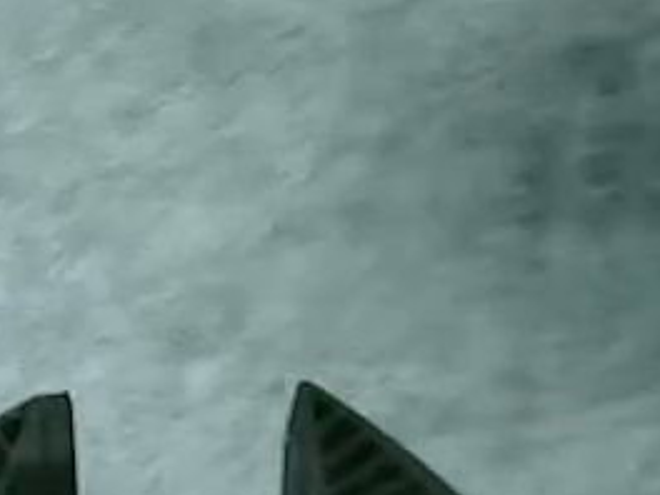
range the surface at (468, 101) to the surface at (391, 126):
1.5 cm
d(the surface at (253, 83), the surface at (326, 3)):
2.0 cm
camera-to-surface at (391, 126) distance:
21.8 cm
the surface at (468, 101) observed depth:
21.6 cm
the surface at (43, 38) z-depth:
22.8 cm
the surface at (203, 216) range from camera:
22.3 cm
the surface at (253, 83) camera range:
22.2 cm
the surface at (543, 321) ↔ the surface at (43, 38) distance:
11.3 cm
